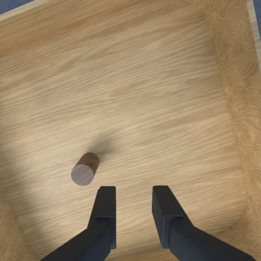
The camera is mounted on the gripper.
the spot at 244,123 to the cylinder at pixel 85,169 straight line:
16.3 centimetres
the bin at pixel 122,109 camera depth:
21.8 centimetres
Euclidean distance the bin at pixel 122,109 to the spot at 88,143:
5.8 centimetres
